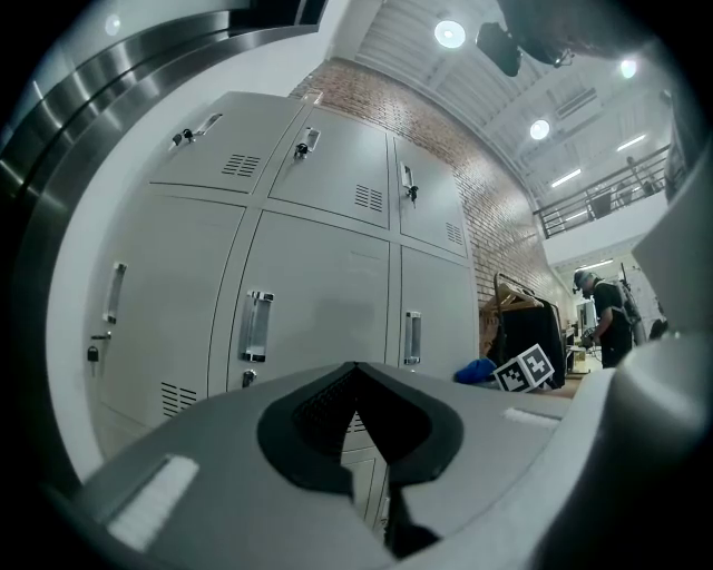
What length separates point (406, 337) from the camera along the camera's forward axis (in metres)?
0.322

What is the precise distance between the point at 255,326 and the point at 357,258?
8.36 inches

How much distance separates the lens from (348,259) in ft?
1.027

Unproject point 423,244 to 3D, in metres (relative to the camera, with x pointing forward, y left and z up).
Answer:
(0.402, -0.169, 0.098)

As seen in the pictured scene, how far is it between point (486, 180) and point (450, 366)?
3.473 meters

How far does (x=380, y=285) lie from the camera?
0.327 metres

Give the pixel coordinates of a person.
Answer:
(607, 312)

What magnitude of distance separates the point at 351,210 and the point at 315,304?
0.688 ft

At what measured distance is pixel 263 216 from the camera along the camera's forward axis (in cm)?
27.0

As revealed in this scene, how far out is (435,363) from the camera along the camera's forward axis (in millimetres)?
335

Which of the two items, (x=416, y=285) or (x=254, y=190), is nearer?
(x=254, y=190)

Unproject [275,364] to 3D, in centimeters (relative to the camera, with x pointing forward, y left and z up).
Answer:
(22.9, 12.4, -12.5)

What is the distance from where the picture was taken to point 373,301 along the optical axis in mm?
313

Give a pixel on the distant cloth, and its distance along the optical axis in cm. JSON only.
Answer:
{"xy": [476, 371], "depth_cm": 32.5}

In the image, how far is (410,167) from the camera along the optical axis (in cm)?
47.1

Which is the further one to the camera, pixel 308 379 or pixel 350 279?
pixel 350 279

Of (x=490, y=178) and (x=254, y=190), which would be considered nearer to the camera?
(x=254, y=190)

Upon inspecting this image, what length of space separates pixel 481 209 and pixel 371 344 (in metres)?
2.537

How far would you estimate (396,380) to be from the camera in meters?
0.080
